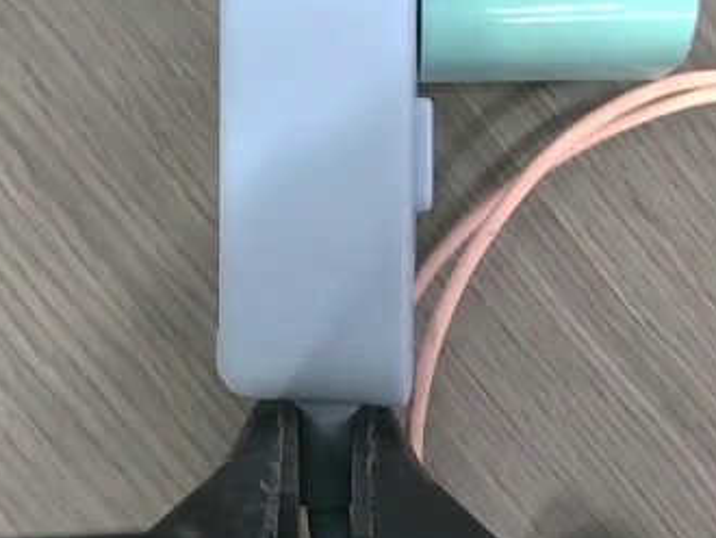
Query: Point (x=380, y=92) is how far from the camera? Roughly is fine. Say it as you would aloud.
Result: Eleven centimetres.
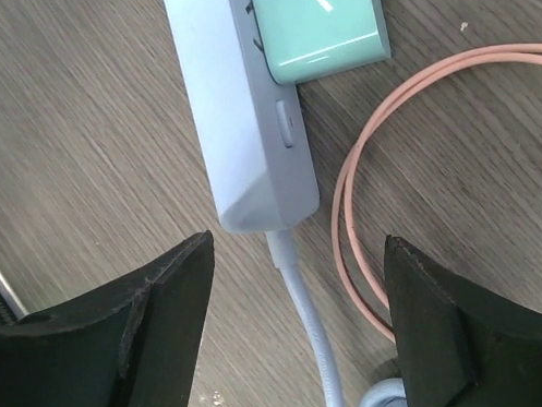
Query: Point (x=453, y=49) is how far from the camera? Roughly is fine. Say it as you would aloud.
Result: Fifteen centimetres.
